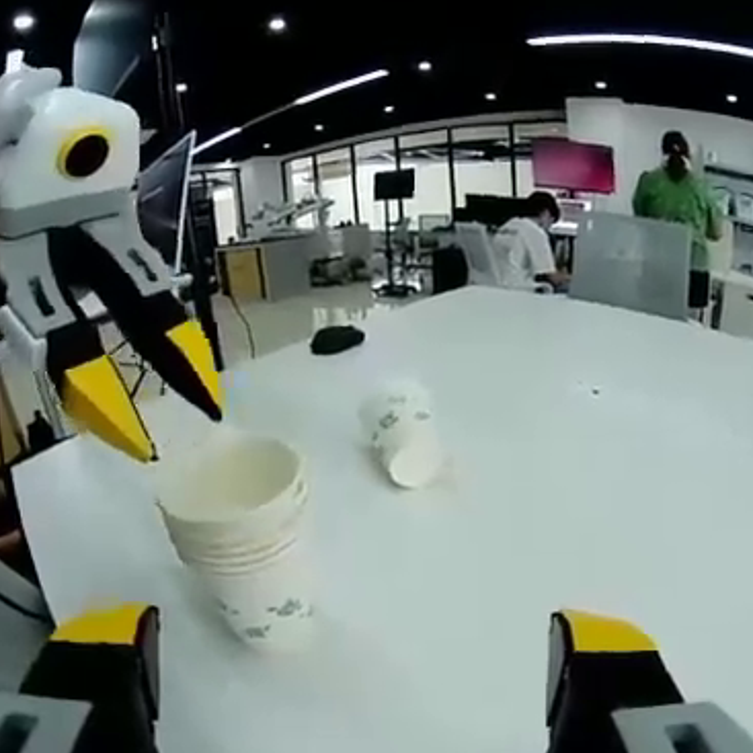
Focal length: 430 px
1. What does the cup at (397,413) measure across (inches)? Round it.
2
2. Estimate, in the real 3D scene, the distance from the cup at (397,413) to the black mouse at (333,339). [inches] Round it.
14
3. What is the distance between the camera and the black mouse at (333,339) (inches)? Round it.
28
